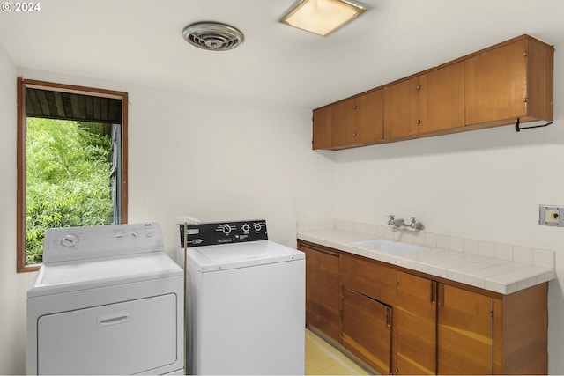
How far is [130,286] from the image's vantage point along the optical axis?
177 centimetres

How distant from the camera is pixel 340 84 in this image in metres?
2.69

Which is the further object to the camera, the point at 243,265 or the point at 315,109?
the point at 315,109

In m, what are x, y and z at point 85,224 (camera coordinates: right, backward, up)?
(-1.56, -2.54, -0.29)

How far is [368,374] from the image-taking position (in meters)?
2.51

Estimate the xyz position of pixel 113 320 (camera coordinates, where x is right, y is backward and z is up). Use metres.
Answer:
(-0.90, -1.72, -0.71)

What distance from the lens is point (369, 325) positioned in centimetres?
250

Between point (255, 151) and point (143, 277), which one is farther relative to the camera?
point (255, 151)

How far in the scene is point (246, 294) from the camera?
2.09 metres

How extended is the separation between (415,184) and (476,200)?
1.76 feet

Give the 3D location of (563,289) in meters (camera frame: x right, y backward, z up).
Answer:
(1.70, -1.94, -0.61)

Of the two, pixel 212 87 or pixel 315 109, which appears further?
pixel 315 109

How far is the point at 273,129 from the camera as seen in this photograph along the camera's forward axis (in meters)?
3.33

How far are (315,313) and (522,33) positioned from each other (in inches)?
106

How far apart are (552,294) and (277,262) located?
1726 mm

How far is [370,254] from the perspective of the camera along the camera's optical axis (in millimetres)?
2486

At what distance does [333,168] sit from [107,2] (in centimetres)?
271

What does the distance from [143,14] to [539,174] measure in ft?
8.18

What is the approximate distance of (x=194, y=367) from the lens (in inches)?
80.7

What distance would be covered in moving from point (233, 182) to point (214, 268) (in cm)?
122

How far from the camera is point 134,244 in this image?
7.55ft

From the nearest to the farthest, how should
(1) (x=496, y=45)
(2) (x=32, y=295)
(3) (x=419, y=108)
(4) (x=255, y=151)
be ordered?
(2) (x=32, y=295) < (1) (x=496, y=45) < (3) (x=419, y=108) < (4) (x=255, y=151)

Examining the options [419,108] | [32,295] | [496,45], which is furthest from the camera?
[419,108]
